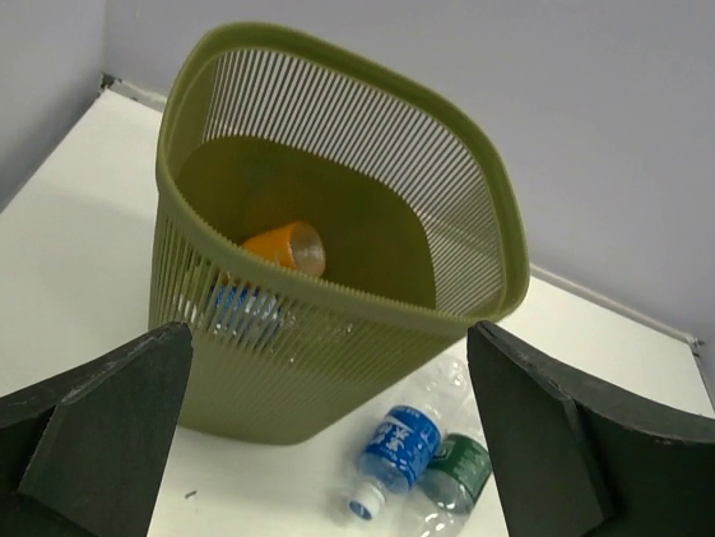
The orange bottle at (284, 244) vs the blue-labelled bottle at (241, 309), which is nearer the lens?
the blue-labelled bottle
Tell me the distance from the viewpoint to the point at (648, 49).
23.8 inches
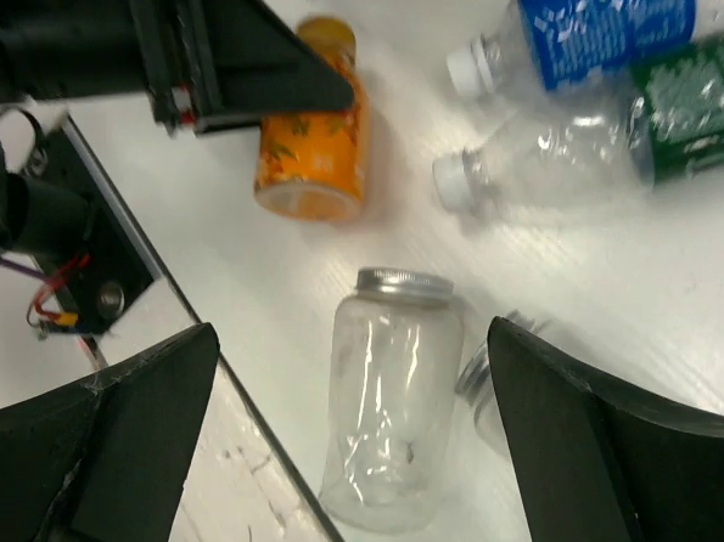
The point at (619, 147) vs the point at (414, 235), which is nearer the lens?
the point at (619, 147)
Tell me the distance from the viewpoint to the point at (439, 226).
11.9 inches
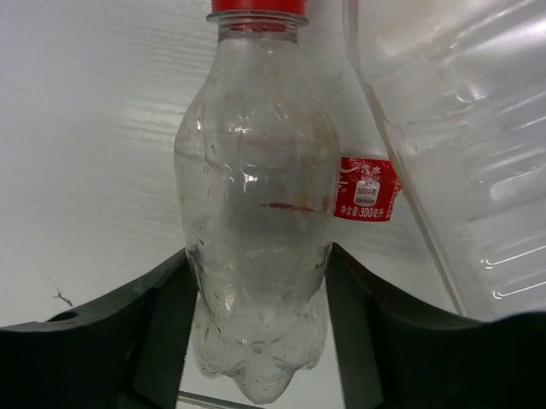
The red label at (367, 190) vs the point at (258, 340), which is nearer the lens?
the point at (258, 340)
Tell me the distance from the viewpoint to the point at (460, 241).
6.3 inches
